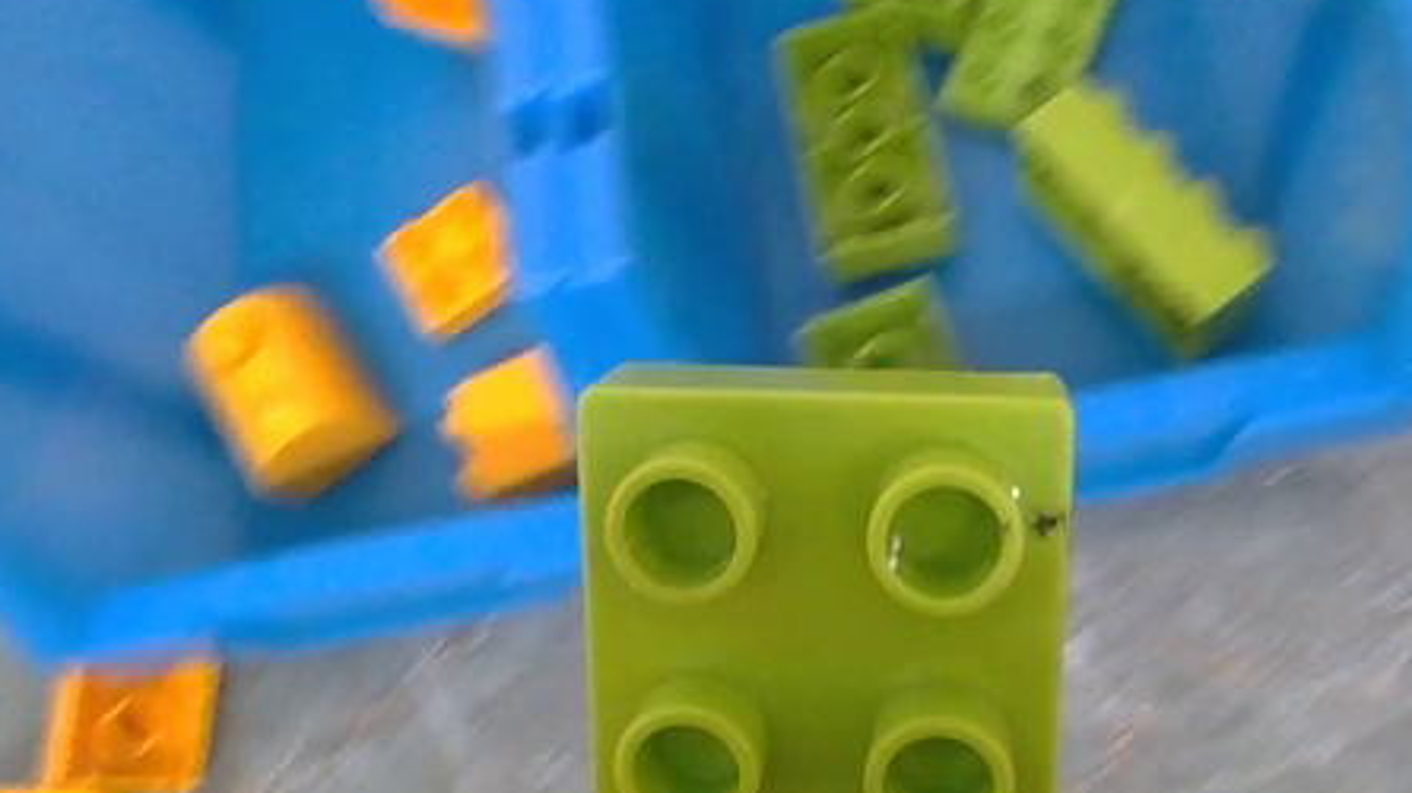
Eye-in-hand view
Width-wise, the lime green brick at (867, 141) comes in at three centimetres.
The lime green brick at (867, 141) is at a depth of thirty-one centimetres.
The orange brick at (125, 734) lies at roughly thirty-one centimetres from the camera.
